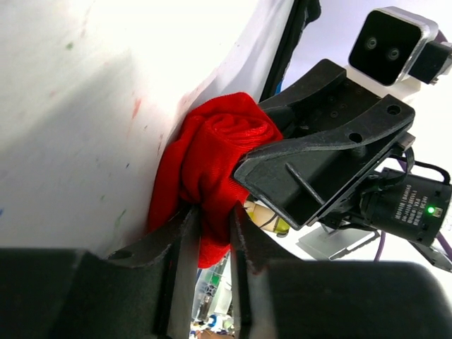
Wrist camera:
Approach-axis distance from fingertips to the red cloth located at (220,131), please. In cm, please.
About 0.5 cm.
